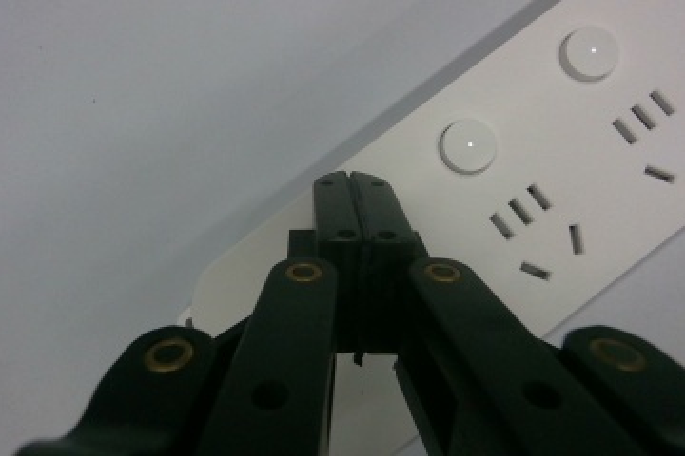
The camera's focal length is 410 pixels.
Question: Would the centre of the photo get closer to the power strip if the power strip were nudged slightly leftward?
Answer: Yes

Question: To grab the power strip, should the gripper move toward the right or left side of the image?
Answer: Right

